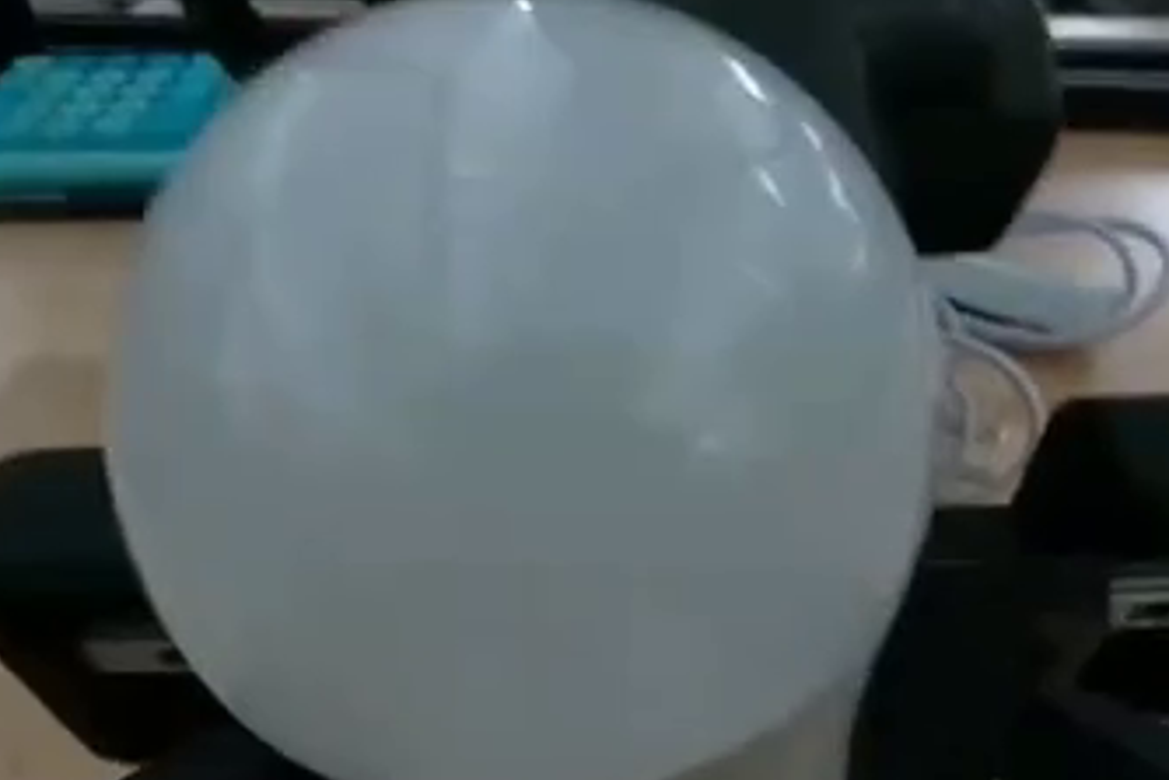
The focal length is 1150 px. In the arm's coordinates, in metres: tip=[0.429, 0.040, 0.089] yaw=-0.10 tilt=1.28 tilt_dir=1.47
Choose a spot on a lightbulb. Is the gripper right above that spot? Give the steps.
Lightbulb: at (530, 365)
Where the gripper would land: below the image
Offset right in the image ≈ -0.014 m
Offset up in the image ≈ -0.025 m, ignoring height (the point only appears above the landing spot because of the viewpoint)
Image right, in the arm's axes = (cos(yaw), sin(yaw)) = (cos(-0.10), sin(-0.10)) = (0.995, -0.100)
Image up, in the arm's axes = (-sin(yaw), cos(yaw)) = (0.100, 0.995)
Move = offset right · image right + offset up · image up = -0.014 · (0.995, -0.100) + (-0.025) · (0.100, 0.995) = (-0.016, -0.023) m
New position = tip + move = (0.429, 0.040) + (-0.016, -0.023) = (0.413, 0.017) m
Length of the move = √((-0.016)² + (-0.023)²) = 0.028 m
Lined up (within 0.02 m)? 0.028 ≥ 0.02, so no
